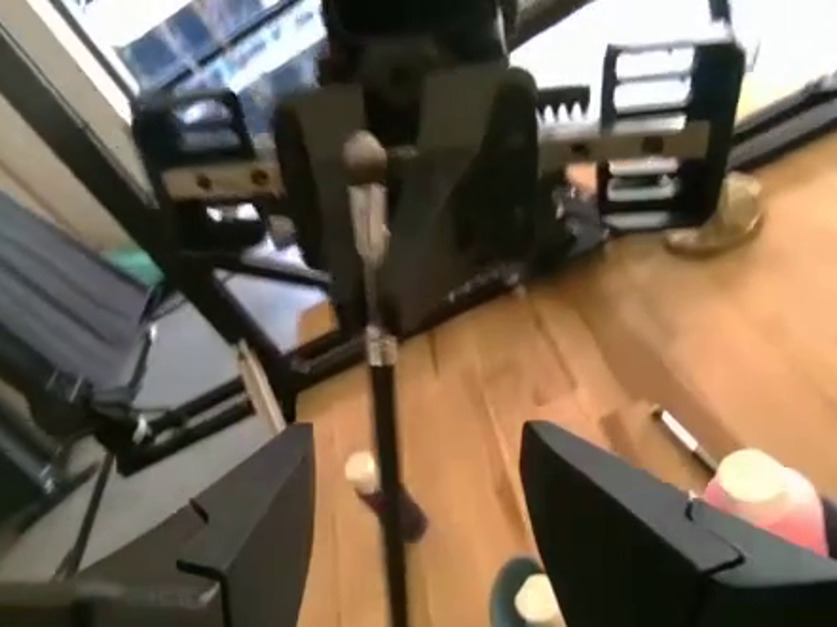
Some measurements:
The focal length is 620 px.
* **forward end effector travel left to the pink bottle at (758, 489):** 133 mm
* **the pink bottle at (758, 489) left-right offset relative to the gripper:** 160 mm right
